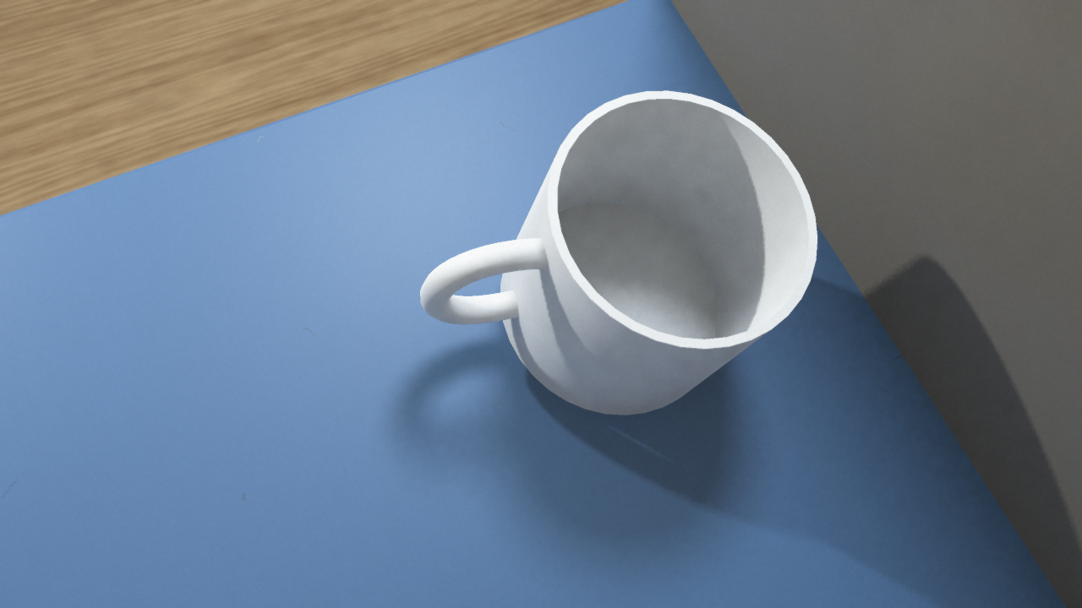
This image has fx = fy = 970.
The spot at [573, 242] and the mug at [651, 247] are 1.3 inches apart.
The actual distance between the spot at [764, 122] and the spot at [244, 173] is close to 8.5 inches.
The segment joining the spot at [889, 538] and the spot at [707, 348] has a length of 5.4 inches.
In this photo, of the spot at [707, 348] and the spot at [764, 122], the more distant one is the spot at [764, 122].
The range from the camera to the mug at [651, 247] is 15.3 inches.
